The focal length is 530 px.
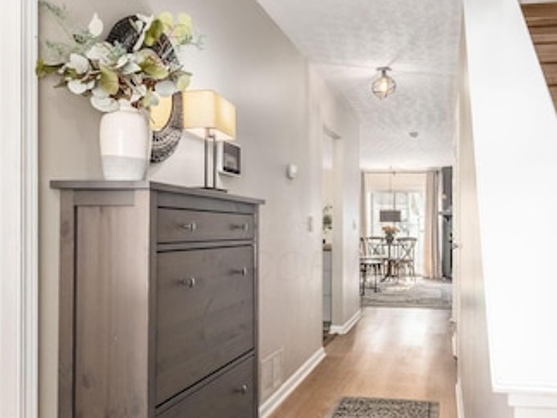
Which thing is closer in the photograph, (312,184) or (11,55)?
(11,55)

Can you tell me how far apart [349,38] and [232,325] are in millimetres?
2680

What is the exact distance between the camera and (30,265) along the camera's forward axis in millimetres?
1470

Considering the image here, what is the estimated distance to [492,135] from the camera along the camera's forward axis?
1.07m

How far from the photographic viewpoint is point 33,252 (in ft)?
4.87

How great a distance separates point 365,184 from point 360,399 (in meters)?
10.8

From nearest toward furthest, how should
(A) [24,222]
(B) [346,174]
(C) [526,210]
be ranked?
(C) [526,210] → (A) [24,222] → (B) [346,174]

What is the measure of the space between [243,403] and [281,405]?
1412mm

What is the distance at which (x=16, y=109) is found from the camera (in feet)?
4.85

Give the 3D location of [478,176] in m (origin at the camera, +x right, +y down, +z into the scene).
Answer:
(0.38, -0.06, 0.99)

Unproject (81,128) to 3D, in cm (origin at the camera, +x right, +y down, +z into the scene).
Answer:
(-60, -24, 174)

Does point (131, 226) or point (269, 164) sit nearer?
point (131, 226)

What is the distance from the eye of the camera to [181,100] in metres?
2.29

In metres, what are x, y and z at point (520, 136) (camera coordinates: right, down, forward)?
(0.48, -0.14, 1.05)

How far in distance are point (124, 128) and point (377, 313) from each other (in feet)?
20.1

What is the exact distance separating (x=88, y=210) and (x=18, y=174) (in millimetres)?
195

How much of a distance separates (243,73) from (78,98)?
1544 millimetres

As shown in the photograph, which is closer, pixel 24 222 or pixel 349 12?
pixel 24 222

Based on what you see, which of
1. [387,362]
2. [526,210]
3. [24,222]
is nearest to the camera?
[526,210]

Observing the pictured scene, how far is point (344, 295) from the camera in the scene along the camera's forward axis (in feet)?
20.1

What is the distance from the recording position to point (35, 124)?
152 centimetres

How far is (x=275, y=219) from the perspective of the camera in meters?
3.71

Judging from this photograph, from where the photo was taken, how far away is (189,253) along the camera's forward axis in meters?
1.73
